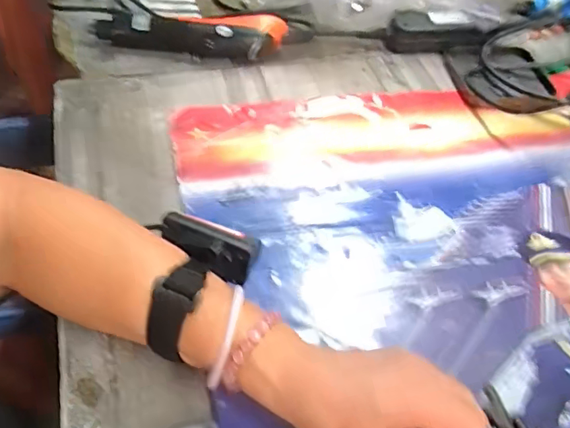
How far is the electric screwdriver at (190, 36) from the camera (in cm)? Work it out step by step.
Edge pixels: (93, 29), (288, 34)
True size across the line of sight ≈ 21.4 cm
Apparent size = √((288 − 93)² + (34 − 29)²) = 195 px
Focal length ≈ 500 px
Depth = focal length × true size / apparent size = 500 × 21.4 / 195 = 54.9 cm
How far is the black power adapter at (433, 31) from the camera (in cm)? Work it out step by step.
Edge pixels: (387, 28), (496, 28)
True size across the line of sight ≈ 12.5 cm
Apparent size = 496 − 387 = 109 px
Depth = focal length × true size / apparent size = 500 × 12.5 / 109 = 57.3 cm
